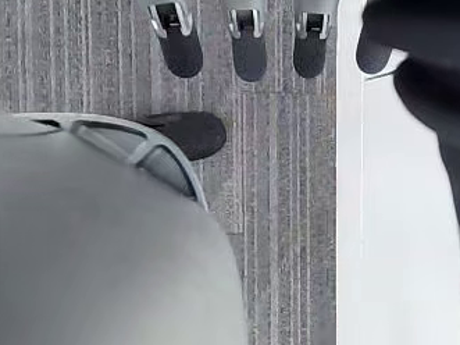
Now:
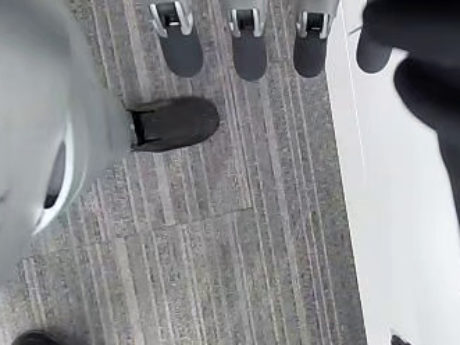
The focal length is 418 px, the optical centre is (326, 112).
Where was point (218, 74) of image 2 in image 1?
[231, 95]
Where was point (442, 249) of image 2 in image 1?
[436, 318]
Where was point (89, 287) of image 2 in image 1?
hidden
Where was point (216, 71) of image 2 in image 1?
[229, 92]
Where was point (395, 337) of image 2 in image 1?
out of view
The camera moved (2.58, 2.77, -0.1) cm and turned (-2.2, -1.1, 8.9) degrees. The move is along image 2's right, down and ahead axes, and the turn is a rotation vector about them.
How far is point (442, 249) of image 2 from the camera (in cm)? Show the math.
In image 1: (436, 318)
Lens distortion: small
Corrected for the turn = (436, 318) rotated by (2.2, 1.1, -8.9) degrees = (472, 280)
Parallax in y = 280 - 249 = 31 px
Pixels from centre = 280 - 112 = 168 px
Depth = (focal length * move down - pixels from centre * move ahead) / parallax = (418 * 2.77 - 168 * (-0.1)) / 31 = (1157.86 - (-16.8)) / 31 = 1174.66 / 31 = 37.9 cm
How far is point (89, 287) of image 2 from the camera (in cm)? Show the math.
In image 1: hidden, so can't triangulate
Depth by eye ~ 54.2 cm
